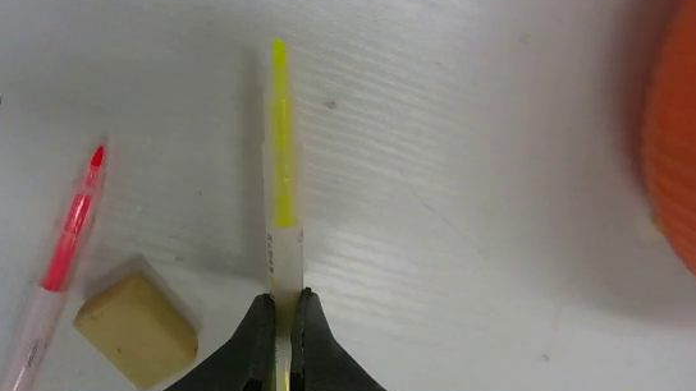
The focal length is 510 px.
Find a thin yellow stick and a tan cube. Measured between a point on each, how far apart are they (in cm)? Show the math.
Thin yellow stick: at (278, 147), depth: about 14.0 cm
Tan cube: at (134, 322), depth: about 15.0 cm
Difference across the image: about 6.6 cm
Depth difference = 15.0 - 14.0 = 1.0 cm
Total distance = sqrt(difference across the image^2 + depth difference^2) = sqrt(6.6^2 + 1.0^2) = 6.7 cm
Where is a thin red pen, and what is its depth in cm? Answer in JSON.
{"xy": [62, 249], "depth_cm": 14.7}
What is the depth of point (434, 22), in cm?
13.1
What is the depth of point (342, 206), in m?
0.152
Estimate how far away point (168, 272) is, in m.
0.156
